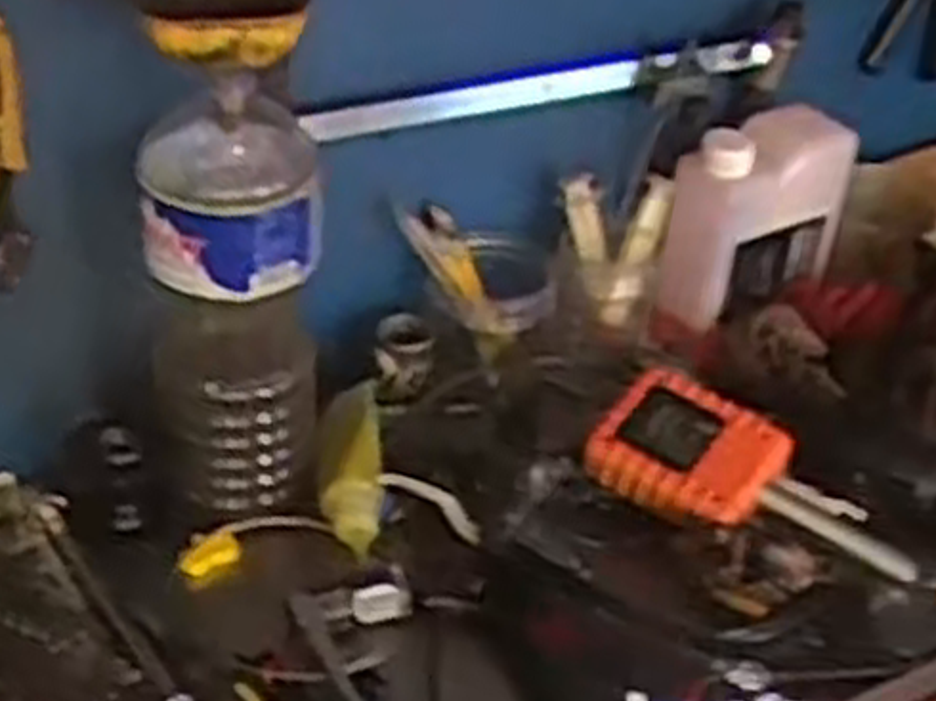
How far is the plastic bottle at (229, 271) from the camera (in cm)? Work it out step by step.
Endpoints: (223, 68), (247, 518)
Real size ≈ 27.2 cm
Apparent size = √((247 − 223)² + (518 − 68)²) = 451 px
Focal length ≈ 1470 px
Depth = focal length × real size / apparent size = 1470 × 27.2 / 451 = 88.7 cm
